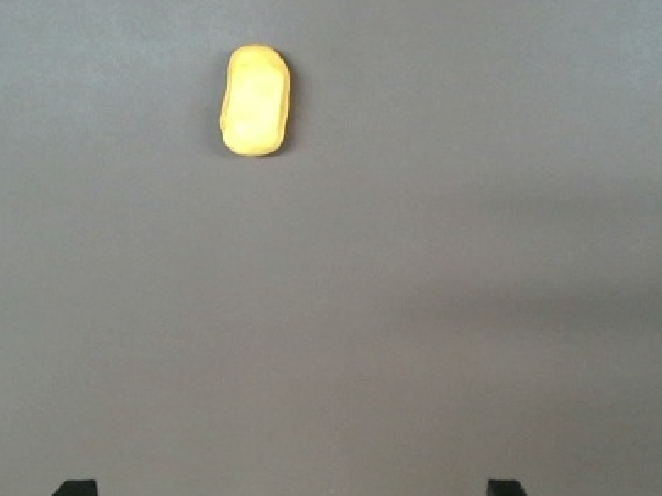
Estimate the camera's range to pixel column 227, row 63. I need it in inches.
23.4 inches
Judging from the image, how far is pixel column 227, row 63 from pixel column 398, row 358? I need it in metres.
0.319 metres
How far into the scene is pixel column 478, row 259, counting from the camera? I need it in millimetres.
618 millimetres
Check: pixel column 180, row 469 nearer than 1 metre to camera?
yes
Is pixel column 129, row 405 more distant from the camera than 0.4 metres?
yes
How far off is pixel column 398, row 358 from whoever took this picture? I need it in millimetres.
640 millimetres
